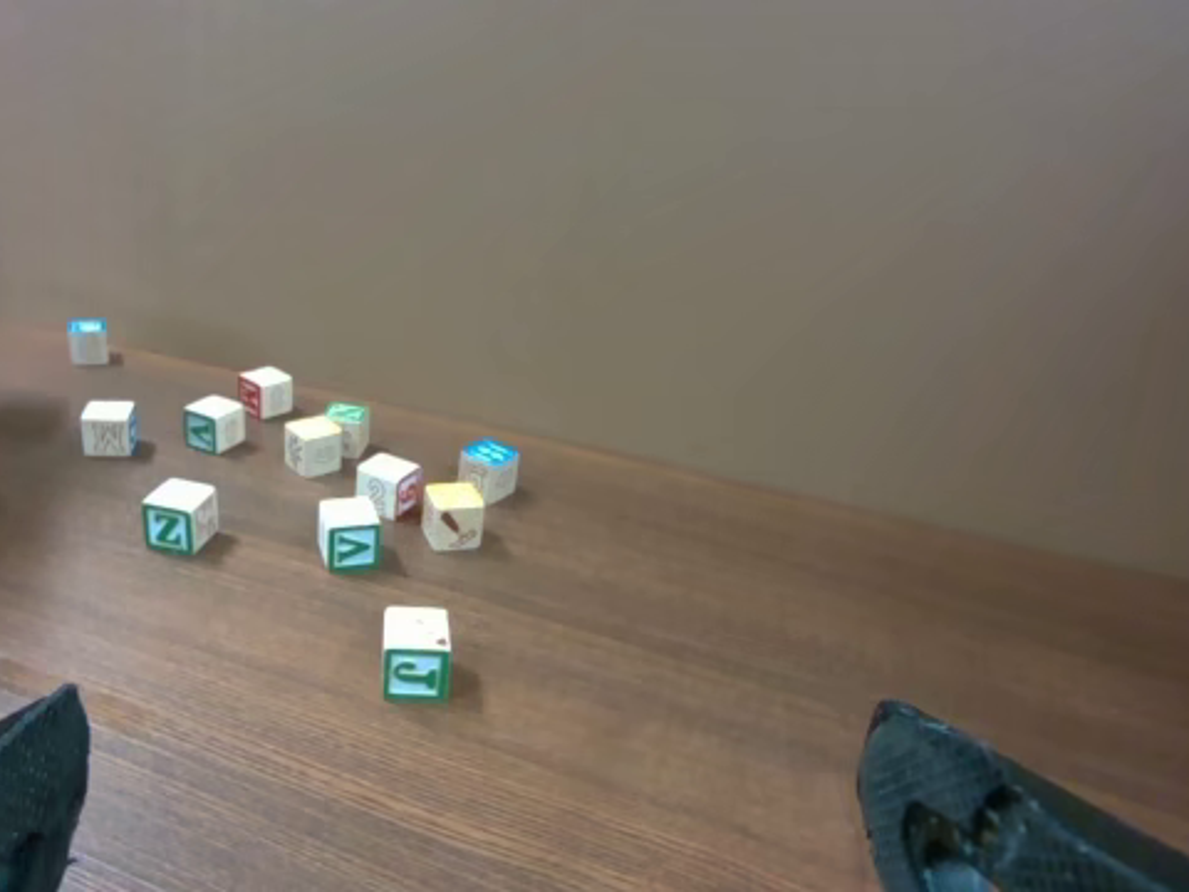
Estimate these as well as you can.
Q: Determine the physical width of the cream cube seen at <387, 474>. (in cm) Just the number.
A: 3.9
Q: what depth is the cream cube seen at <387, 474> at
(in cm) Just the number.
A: 50.0
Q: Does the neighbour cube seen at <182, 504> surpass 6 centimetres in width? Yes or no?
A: No.
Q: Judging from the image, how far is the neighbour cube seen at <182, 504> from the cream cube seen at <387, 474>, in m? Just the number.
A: 0.123
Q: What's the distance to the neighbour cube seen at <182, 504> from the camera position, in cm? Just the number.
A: 44.2
